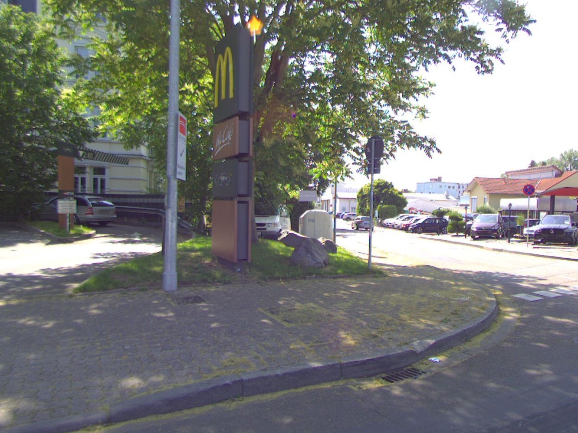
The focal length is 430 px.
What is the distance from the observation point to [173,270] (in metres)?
7.57

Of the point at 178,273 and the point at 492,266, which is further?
the point at 492,266

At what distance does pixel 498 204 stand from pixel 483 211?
1.94 m

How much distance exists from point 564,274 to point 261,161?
836 cm

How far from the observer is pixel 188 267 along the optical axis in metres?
7.72

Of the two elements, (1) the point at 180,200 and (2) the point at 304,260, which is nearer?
(2) the point at 304,260

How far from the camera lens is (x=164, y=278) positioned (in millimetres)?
6798

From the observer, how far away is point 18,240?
13.7m

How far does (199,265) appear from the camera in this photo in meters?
8.13

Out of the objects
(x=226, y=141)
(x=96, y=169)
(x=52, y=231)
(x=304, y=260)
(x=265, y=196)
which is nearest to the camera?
(x=226, y=141)

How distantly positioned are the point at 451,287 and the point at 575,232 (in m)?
16.2

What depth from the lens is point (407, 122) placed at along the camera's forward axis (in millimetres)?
12857

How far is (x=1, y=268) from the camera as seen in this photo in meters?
8.54

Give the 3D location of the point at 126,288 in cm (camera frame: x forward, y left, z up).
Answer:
(683, 249, -106)

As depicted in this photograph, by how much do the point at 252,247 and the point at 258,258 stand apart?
1.16 metres

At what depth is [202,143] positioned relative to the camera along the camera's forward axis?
60.1 ft

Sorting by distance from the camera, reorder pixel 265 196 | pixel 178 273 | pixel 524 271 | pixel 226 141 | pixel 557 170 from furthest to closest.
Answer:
pixel 557 170
pixel 265 196
pixel 524 271
pixel 226 141
pixel 178 273

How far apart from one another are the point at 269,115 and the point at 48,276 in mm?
5594

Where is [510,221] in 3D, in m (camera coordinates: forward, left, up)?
(32.98, -17.82, -0.37)

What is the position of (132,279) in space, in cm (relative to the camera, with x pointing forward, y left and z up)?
(705, 248, -97)

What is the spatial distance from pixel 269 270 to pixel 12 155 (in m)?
16.6

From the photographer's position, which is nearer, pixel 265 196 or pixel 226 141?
pixel 226 141

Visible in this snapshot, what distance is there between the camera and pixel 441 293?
7226mm
